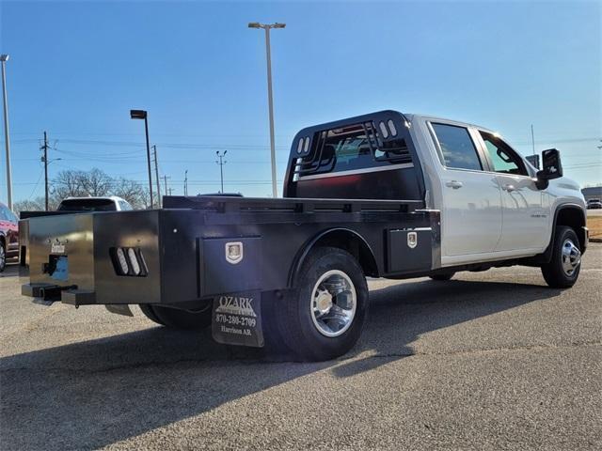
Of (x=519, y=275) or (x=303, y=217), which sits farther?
(x=519, y=275)

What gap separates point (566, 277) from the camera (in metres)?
7.41

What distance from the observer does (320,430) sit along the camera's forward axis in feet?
9.58

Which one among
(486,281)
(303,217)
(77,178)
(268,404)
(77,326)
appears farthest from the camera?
(77,178)

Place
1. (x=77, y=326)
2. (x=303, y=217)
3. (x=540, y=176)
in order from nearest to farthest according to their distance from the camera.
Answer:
(x=303, y=217), (x=77, y=326), (x=540, y=176)

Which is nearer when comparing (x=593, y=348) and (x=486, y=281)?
(x=593, y=348)

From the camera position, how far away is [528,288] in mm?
7629

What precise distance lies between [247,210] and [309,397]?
51.2 inches

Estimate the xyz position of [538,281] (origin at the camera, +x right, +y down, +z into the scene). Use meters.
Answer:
(3.76, 0.89, 8.41)

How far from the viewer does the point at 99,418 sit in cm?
316

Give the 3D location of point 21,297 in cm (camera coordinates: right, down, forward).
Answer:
(-434, 111, 822)

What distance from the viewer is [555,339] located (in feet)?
15.6

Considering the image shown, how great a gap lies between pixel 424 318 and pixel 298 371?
2296 millimetres

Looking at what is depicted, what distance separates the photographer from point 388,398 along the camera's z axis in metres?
3.37

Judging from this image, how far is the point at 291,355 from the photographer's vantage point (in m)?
4.32

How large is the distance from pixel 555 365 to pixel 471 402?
1141mm

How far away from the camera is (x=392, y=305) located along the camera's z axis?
6691 mm

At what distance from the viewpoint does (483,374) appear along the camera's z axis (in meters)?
3.82

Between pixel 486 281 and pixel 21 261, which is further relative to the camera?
pixel 486 281

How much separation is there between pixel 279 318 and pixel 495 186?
353 centimetres

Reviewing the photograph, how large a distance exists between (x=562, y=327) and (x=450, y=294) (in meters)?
2.34

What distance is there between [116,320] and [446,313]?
381 cm

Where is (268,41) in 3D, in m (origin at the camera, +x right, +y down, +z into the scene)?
(-1.32, -7.51, 21.66)
